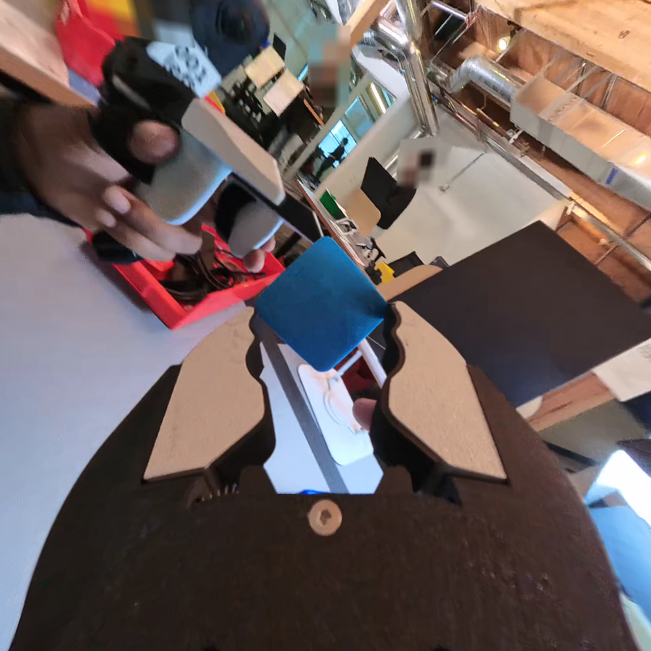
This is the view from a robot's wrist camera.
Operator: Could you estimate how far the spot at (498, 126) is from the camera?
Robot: It's about 328cm away.
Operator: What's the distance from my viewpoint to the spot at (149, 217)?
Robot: That's 17cm.
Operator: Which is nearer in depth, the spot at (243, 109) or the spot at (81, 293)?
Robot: The spot at (81, 293).
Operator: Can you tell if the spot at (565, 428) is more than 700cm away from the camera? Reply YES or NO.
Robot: NO.
